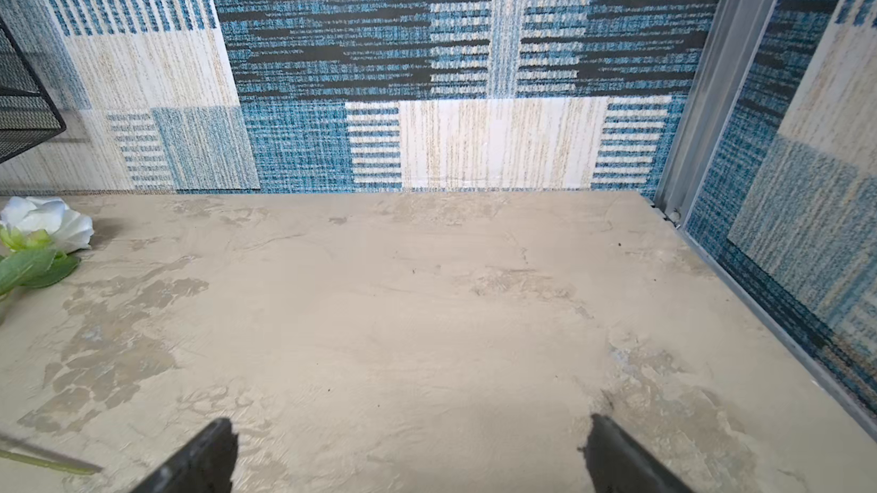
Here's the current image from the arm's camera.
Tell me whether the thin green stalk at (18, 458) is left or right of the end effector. Hmm, left.
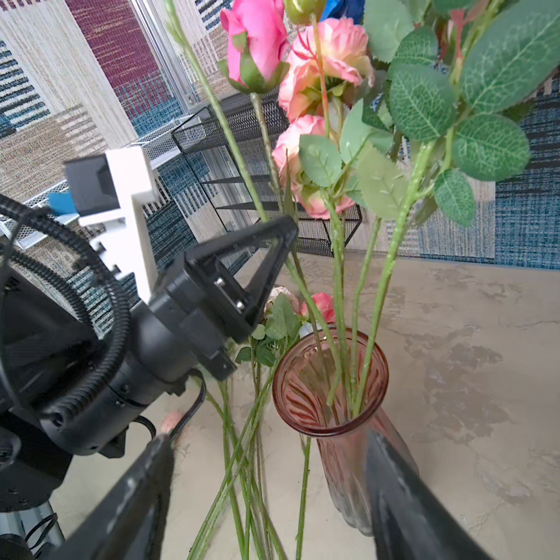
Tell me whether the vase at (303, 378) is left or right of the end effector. Hmm, right.
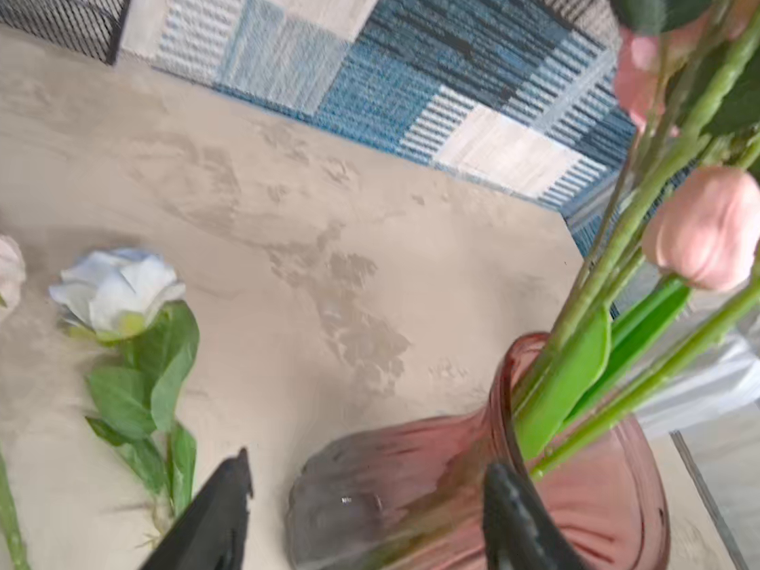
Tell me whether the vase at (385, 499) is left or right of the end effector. Hmm, right.
